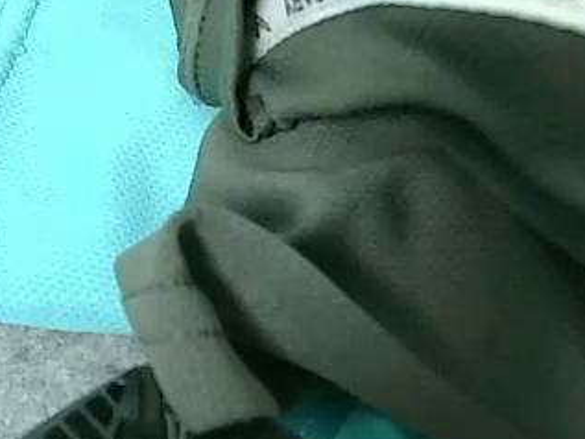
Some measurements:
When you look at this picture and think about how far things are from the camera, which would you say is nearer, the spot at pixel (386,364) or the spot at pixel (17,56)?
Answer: the spot at pixel (386,364)
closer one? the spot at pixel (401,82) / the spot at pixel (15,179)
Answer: the spot at pixel (401,82)
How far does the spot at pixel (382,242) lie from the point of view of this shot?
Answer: around 0.112 meters
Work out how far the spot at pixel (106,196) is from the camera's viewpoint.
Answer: around 0.162 meters
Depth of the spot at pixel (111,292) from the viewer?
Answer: around 0.153 meters
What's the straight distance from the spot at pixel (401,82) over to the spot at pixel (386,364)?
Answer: around 0.036 meters
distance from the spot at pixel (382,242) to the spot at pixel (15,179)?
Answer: around 0.083 meters
